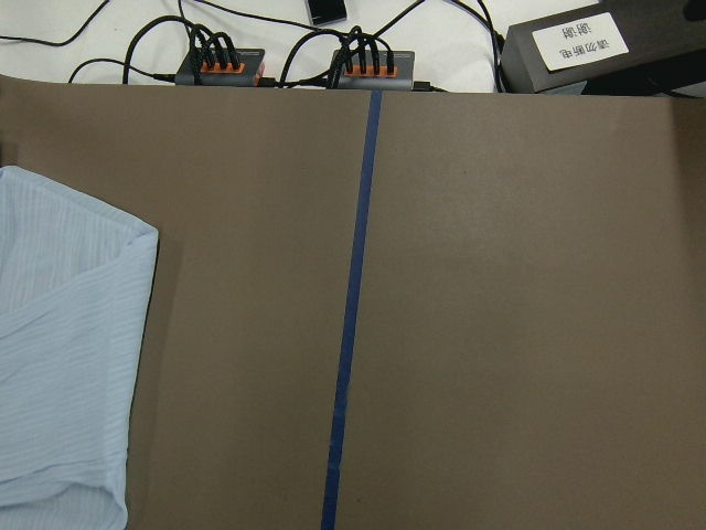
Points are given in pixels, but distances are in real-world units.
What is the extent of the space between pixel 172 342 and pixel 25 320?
0.135 metres

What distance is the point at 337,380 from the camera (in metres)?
0.397

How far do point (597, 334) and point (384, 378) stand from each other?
16.6 cm

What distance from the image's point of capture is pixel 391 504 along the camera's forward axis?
0.369m

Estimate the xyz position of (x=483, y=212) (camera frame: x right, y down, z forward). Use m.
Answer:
(0.107, -0.042, 0.424)

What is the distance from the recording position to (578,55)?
19.39 inches

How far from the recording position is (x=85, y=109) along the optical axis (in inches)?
19.29

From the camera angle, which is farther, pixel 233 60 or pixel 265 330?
pixel 233 60

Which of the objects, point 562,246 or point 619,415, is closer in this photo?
point 619,415

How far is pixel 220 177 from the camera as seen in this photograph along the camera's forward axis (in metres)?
0.456

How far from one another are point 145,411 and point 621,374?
0.369m

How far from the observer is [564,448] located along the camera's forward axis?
36.9 centimetres

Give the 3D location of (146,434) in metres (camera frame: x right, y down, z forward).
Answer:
(-0.164, 0.135, 0.402)

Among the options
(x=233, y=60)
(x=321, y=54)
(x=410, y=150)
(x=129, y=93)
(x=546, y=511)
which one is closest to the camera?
(x=546, y=511)

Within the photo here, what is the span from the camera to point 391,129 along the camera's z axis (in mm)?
453

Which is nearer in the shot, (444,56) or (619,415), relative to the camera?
(619,415)

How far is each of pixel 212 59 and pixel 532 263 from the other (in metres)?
0.410

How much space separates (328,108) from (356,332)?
206 mm

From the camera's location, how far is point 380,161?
0.445 m

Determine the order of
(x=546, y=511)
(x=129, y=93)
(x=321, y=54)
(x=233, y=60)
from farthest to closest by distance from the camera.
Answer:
(x=321, y=54), (x=233, y=60), (x=129, y=93), (x=546, y=511)

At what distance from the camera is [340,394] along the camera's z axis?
1.293 feet

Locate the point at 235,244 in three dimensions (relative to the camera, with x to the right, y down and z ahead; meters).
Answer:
(-0.102, -0.016, 0.438)

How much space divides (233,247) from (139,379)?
13.1cm
